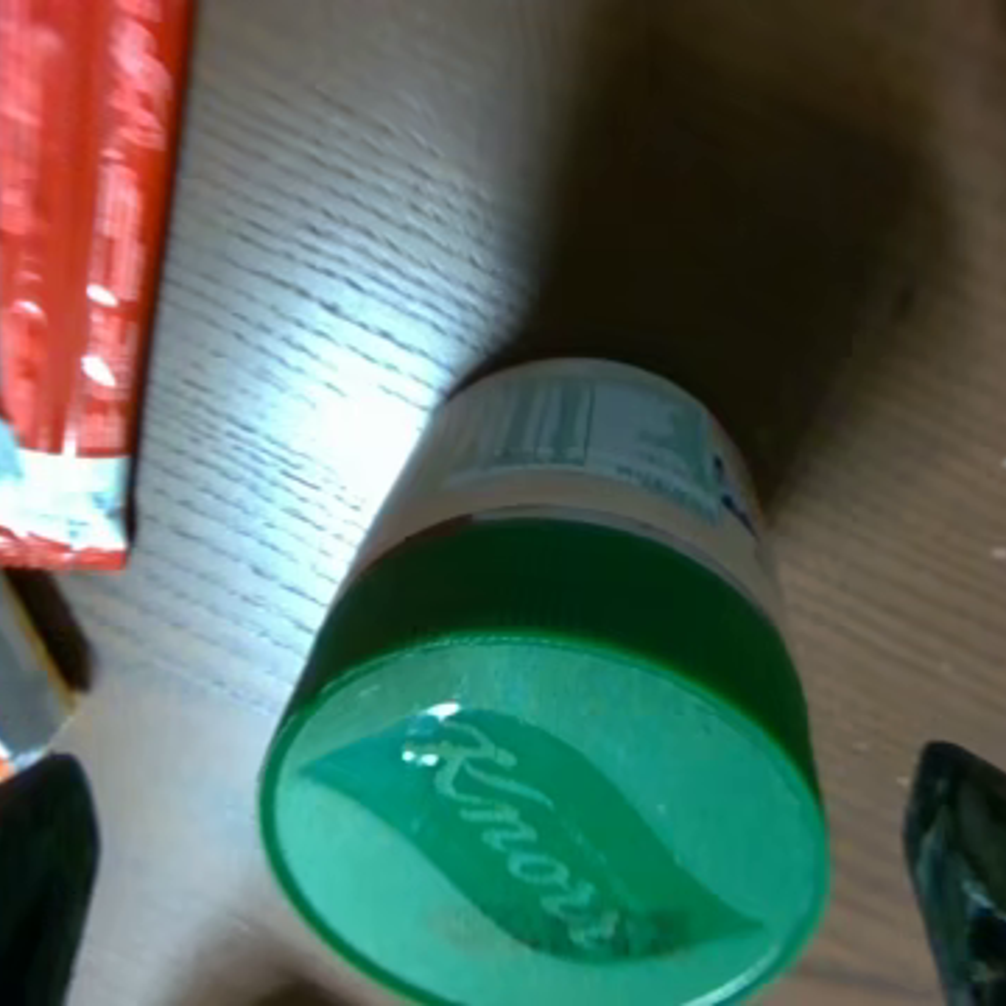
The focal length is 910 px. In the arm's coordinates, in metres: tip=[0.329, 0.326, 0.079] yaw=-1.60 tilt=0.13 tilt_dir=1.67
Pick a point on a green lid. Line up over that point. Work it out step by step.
Green lid: pixel (540, 811)
Where the gripper would land: (490, 797)
Offset right in the picture ≈ 0.005 m
Offset up in the picture ≈ -0.001 m
Picture right, in the arm's axes = (cos(yaw), sin(yaw)) = (cos(-1.60), sin(-1.60)) = (-0.029, -1.000)
Picture up, in the arm's axes = (-sin(yaw), cos(yaw)) = (1.000, -0.029)
Move = offset right * picture right + offset up * picture up = 0.005 * (-0.029, -1.000) + (-0.001) * (1.000, -0.029) = (-0.001, -0.005) m
Goal = tip + move = (0.329, 0.326) + (-0.001, -0.005) = (0.328, 0.321) m
Distance to move = sqrt((-0.001)^2 + (-0.005)^2) = 0.005 m
Lined up to begin with (within 0.02 m)? 0.005 < 0.02, so yes
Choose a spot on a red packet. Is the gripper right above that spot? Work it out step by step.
Red packet: pixel (88, 54)
Where the gripper would land: (490, 797)
Offset right in the picture ≈ -0.074 m
Offset up in the picture ≈ 0.074 m
Picture right, in the arm's axes = (cos(yaw), sin(yaw)) = (cos(-1.60), sin(-1.60)) = (-0.029, -1.000)
Picture up, in the arm's axes = (-sin(yaw), cos(yaw)) = (1.000, -0.029)
Move = offset right * picture right + offset up * picture up = -0.074 * (-0.029, -1.000) + 0.074 * (1.000, -0.029) = (0.076, 0.072) m
Goal = tip + move = (0.329, 0.326) + (0.076, 0.072) = (0.405, 0.398) m
Distance to move = sqrt(0.076^2 + 0.072^2) = 0.105 m
Lined up (within 0.02 m)? 0.105 >= 0.02, so no
